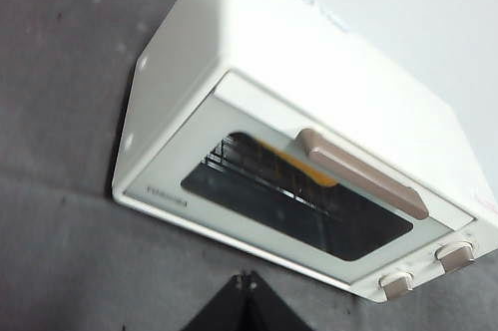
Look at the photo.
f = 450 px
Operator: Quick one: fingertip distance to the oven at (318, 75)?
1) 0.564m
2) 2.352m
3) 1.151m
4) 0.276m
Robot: 4
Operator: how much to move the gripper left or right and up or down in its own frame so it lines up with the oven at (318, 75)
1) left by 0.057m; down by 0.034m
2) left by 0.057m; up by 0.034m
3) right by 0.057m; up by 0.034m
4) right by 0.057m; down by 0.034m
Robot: 3
